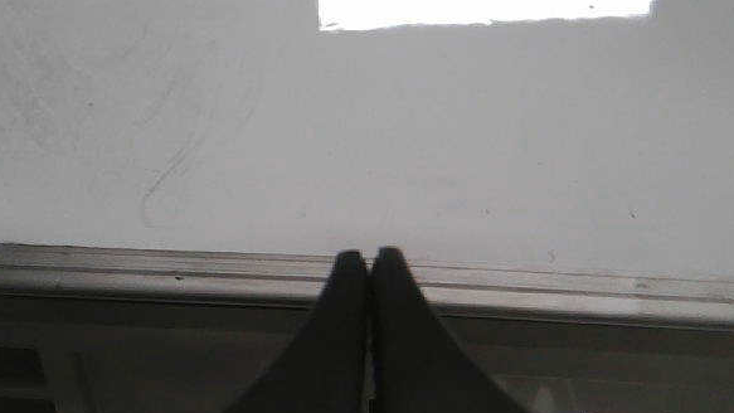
Question: Tell me whether the faint grey curved trace seen at (165, 176) is left or right of the end effector.
Answer: left

Question: How far is the faint grey curved trace seen at (165, 176) beyond where the jaws currently end, along the gripper axis?
Answer: 17 cm

